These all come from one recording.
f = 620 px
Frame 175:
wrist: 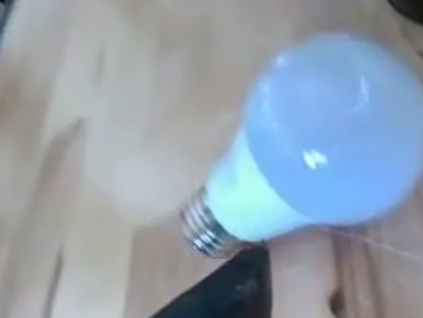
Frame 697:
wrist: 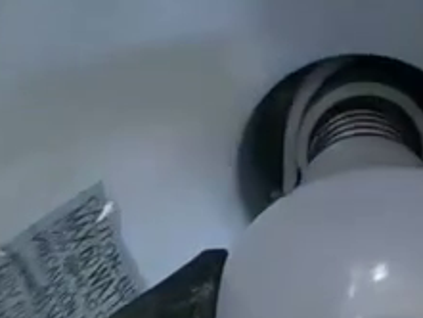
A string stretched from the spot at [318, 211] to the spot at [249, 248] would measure 12 millimetres.
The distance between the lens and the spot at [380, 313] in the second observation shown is 80 millimetres.
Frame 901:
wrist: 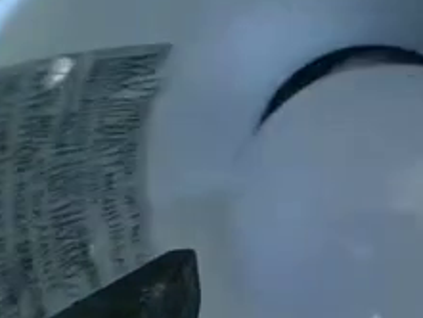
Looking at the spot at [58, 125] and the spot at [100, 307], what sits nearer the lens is the spot at [100, 307].
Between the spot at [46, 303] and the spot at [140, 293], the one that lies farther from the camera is the spot at [46, 303].
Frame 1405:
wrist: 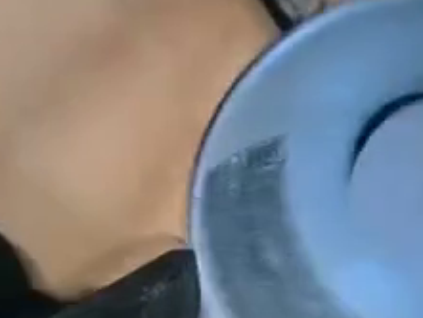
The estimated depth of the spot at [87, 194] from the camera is 467 millimetres.
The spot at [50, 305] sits 408 millimetres from the camera.
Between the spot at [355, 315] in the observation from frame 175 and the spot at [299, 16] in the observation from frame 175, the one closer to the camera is the spot at [355, 315] in the observation from frame 175.
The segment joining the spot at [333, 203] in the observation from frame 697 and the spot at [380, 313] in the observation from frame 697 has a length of 18 millimetres.
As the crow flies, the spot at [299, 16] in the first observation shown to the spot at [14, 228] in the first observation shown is 186 millimetres.
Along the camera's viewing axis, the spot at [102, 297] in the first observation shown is 266 millimetres out.
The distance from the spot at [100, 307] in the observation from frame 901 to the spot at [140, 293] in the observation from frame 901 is 6 millimetres.
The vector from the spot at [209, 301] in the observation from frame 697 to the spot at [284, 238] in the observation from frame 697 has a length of 14 millimetres.
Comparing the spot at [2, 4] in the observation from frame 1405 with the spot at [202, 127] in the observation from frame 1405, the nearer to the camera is the spot at [2, 4] in the observation from frame 1405.
